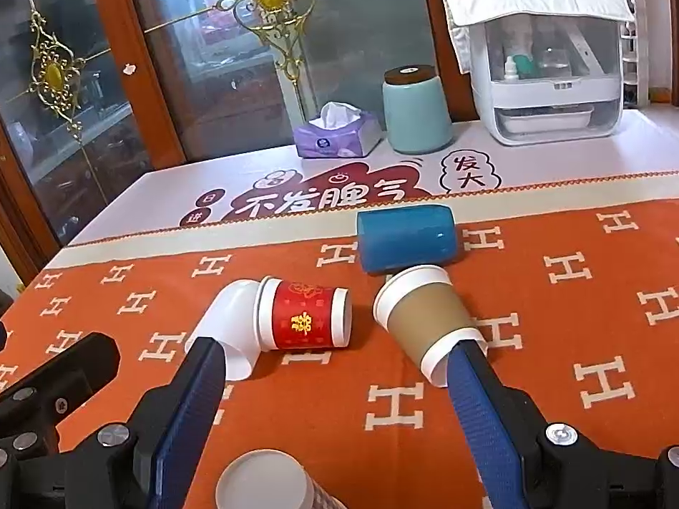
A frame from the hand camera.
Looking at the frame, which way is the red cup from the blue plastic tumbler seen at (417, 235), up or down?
down
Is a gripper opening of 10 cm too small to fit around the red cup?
no
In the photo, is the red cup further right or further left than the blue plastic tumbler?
left
